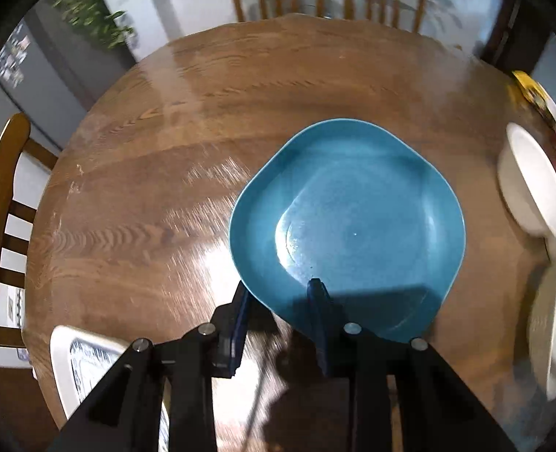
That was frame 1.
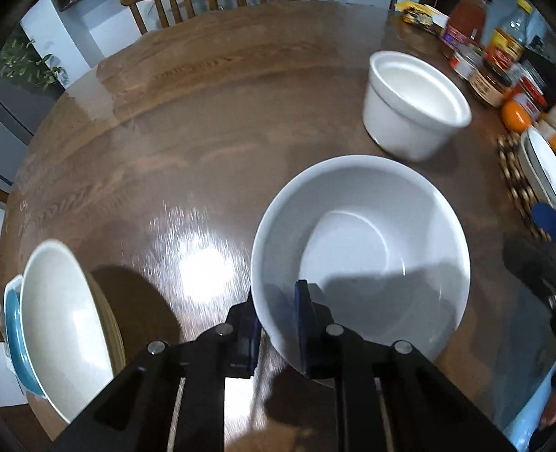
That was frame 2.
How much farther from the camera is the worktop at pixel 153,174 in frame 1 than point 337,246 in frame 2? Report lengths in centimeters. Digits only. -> 3.6
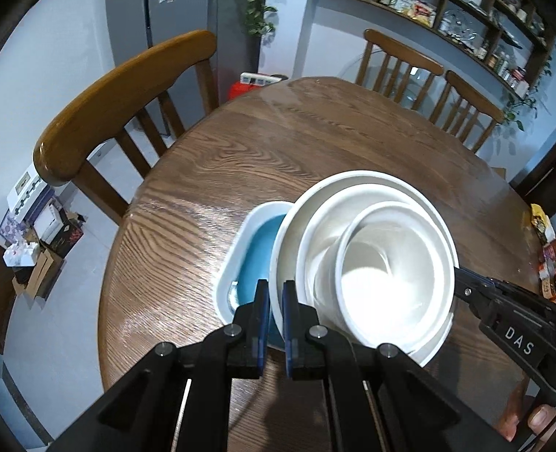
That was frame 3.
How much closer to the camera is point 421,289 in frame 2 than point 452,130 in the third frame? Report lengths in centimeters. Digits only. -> 76.4
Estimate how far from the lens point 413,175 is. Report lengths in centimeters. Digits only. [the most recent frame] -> 33.6
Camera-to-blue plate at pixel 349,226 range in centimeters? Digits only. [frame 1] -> 12.9
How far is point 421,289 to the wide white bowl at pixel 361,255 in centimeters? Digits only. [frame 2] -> 4.4
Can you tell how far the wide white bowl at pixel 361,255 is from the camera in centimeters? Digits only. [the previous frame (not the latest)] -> 13.1
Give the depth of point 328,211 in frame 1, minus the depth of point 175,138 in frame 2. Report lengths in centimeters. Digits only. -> -4.1
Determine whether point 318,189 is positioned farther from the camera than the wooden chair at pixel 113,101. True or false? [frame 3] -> false
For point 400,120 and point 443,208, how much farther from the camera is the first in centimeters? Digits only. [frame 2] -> 2.2
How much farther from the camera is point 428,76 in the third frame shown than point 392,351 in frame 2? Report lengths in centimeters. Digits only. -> 66.8
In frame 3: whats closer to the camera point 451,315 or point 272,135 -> point 451,315
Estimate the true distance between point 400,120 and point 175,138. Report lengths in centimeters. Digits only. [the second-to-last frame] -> 18.1
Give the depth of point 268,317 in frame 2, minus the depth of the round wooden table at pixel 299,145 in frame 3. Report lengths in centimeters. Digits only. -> -24.5
